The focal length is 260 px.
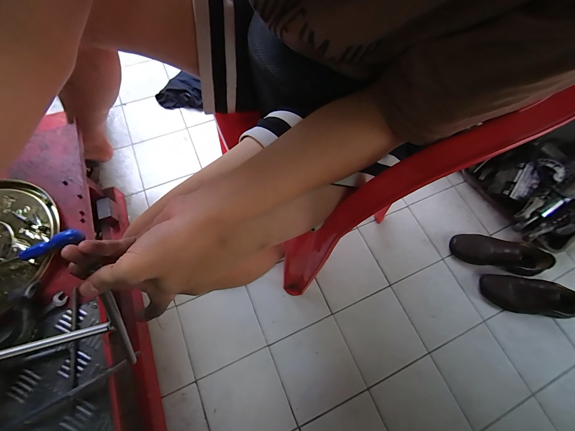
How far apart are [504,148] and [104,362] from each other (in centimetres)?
59.5

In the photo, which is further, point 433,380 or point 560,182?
point 560,182

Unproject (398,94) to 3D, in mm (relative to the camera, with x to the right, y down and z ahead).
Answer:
(107, -116, 247)

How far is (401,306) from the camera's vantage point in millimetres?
754

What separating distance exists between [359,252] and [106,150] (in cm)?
78.4

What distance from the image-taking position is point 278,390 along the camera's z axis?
0.66 m

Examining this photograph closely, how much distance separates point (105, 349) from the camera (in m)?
0.39

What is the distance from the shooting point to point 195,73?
1.365ft

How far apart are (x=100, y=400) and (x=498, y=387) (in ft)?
2.99

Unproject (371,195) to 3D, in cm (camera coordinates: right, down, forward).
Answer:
(9.6, -2.2, 29.4)

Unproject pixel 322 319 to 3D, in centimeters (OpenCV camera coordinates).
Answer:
(10.1, 30.0, 73.9)

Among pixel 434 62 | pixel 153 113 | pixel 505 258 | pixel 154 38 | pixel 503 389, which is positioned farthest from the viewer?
pixel 153 113

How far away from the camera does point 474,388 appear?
74.3 centimetres

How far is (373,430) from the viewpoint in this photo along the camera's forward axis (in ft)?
2.13

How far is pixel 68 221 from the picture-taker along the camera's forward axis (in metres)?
0.47

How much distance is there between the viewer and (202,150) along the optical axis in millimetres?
911

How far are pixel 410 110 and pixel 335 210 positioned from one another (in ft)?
0.48

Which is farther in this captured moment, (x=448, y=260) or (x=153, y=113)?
(x=153, y=113)

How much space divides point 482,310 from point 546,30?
2.795 feet

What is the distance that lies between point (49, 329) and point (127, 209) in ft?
1.55

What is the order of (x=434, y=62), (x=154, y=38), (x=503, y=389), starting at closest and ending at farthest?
(x=434, y=62) < (x=154, y=38) < (x=503, y=389)

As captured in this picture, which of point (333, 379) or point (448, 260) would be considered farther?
point (448, 260)

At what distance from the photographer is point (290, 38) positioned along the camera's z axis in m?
0.27
